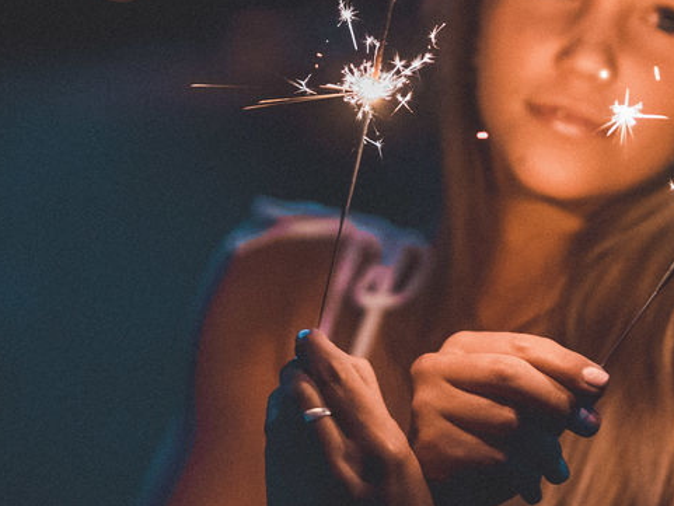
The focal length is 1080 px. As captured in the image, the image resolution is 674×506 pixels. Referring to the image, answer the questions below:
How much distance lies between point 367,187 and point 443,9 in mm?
795

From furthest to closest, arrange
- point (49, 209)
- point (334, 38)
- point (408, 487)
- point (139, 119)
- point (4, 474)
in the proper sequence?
point (139, 119) → point (49, 209) → point (4, 474) → point (334, 38) → point (408, 487)

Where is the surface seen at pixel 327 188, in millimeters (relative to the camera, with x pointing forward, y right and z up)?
(8139, -60, 486)

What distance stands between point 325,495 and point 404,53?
0.85 meters

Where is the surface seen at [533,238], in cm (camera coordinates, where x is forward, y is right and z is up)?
(171, 31, 2)

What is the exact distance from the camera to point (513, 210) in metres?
1.72

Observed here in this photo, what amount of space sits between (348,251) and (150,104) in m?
21.2

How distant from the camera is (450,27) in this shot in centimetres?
179

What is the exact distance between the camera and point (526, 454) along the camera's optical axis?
132cm

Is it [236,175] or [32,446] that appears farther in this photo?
[236,175]

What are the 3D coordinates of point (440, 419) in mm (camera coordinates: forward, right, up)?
(1346, 130, -203)

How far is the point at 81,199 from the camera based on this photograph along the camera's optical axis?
42.9 feet

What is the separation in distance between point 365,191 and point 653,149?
1.17 m

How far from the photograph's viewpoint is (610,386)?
1785 millimetres

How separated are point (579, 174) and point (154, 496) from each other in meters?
0.82

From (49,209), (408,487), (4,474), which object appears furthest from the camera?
(49,209)

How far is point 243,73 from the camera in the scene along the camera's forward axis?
658 inches

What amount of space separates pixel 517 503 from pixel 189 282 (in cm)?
770

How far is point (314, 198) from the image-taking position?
9.54 meters

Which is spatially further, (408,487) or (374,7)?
(374,7)

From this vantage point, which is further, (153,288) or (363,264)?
(153,288)

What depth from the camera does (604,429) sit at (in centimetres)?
176

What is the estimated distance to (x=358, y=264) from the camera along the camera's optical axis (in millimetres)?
1876
